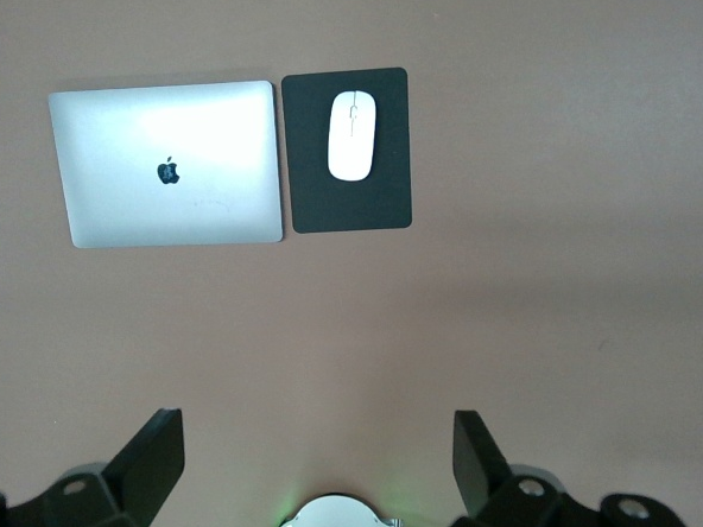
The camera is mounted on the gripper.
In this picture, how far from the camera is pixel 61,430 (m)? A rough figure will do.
Close to 0.73m.
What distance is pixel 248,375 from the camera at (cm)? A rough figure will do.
69cm.
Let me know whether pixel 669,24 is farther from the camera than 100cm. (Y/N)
N
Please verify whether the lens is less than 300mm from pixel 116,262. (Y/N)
N
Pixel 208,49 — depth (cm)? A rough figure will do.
59cm, roughly.
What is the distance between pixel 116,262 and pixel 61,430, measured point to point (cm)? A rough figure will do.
approx 30cm
